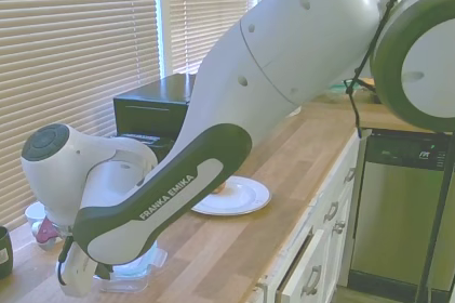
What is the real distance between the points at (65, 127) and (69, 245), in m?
0.181
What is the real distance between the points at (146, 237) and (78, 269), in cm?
18.3
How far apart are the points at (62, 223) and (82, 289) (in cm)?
11.7
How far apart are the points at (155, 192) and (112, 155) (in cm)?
12.3
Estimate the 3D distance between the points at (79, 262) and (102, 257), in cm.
13.5
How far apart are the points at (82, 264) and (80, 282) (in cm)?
2.9
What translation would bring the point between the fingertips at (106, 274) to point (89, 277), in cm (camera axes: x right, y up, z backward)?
-0.9, 1.6, 13.1
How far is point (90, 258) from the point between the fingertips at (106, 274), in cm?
14.2
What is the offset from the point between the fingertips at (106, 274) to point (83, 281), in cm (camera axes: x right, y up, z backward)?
-1.4, 1.2, 15.1
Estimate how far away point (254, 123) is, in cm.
43.5
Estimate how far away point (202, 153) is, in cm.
43.2
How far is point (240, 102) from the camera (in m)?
0.421
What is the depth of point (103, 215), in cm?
49.7
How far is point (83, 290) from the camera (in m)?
0.672
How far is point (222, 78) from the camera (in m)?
0.423
